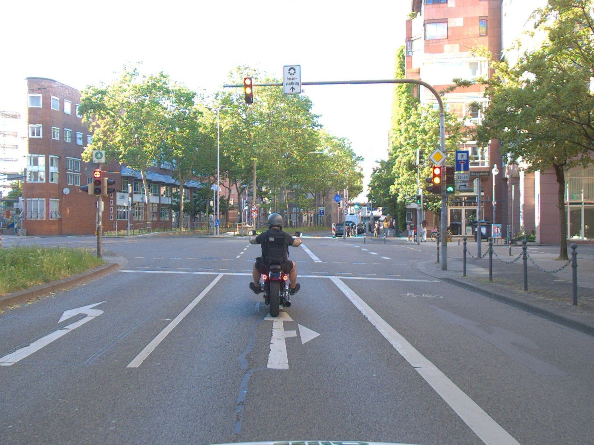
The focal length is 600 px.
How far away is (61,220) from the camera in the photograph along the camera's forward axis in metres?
72.6

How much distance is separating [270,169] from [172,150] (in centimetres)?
1186

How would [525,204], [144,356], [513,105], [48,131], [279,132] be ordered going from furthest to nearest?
[48,131] → [279,132] → [525,204] → [513,105] → [144,356]

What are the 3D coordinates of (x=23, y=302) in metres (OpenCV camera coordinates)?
(-4.88, 1.36, 10.61)

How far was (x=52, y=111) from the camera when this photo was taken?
70741 mm

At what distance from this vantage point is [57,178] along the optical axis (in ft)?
236

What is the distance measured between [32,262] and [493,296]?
33.5 ft

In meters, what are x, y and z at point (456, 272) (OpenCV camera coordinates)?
(4.63, 1.39, 17.54)

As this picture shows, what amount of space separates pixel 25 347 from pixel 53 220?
68456 millimetres

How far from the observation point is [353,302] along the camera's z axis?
11213 mm

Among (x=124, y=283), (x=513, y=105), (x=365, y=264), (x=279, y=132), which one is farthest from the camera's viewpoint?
(x=279, y=132)

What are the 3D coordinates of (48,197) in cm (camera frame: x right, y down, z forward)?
(-2921, -285, 7017)

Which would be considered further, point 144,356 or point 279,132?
point 279,132

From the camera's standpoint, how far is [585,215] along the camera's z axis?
51857mm

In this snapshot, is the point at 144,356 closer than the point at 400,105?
Yes

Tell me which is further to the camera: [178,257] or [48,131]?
[48,131]

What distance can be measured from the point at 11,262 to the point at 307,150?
66789 millimetres

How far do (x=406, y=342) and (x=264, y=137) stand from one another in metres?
50.2

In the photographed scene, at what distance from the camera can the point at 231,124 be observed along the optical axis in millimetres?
63670

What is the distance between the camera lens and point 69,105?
2924 inches

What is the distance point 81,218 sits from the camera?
76899 millimetres

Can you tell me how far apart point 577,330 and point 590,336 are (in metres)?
0.38

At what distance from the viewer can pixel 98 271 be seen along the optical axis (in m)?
15.5
